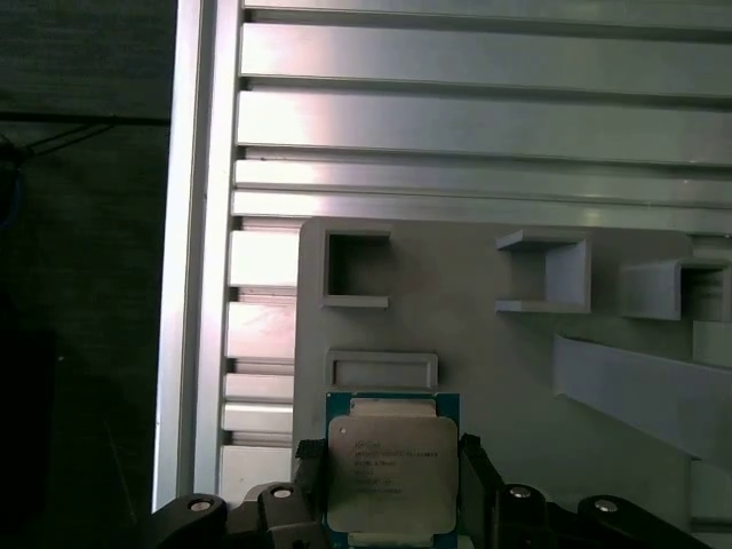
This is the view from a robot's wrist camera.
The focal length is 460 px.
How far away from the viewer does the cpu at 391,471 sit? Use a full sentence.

In camera coordinates, the cpu at 391,471 has a depth of 147 mm.

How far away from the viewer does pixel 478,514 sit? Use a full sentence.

In camera coordinates, pixel 478,514 has a depth of 120 mm.

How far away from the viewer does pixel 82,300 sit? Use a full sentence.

In camera coordinates, pixel 82,300 has a depth of 1089 mm.

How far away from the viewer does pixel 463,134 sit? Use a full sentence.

In camera coordinates, pixel 463,134 has a depth of 257 mm.

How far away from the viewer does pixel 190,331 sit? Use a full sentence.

In camera coordinates, pixel 190,331 has a depth of 253 mm.

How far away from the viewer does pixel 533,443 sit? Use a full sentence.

In camera coordinates, pixel 533,443 has a depth of 245 mm.

